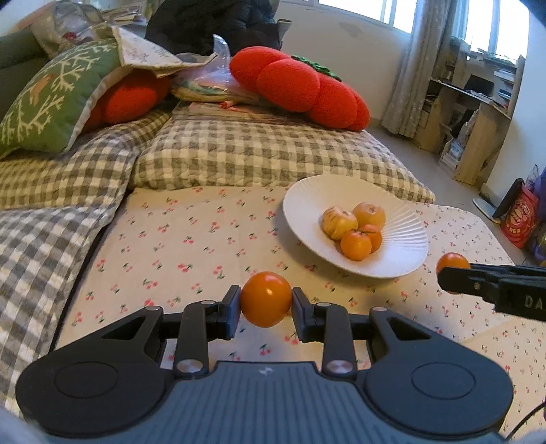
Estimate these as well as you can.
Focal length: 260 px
versus the orange fruit at (266, 295), the pale yellow fruit at (338, 222) in camera depth: farther
In this picture, the cherry-print cloth at (171, 250) is positioned, with respect to the pale yellow fruit at (338, 222), to the left.
from the camera's view, the white plate at (402, 252) is, relative to the cherry-print cloth at (171, 250), on the right.
The horizontal direction the cherry-print cloth at (171, 250) must move in the image to reach the orange fruit at (266, 295) is right.
the depth move for the orange fruit at (266, 295) to reach the white plate at (402, 252), relative to the camera, is farther
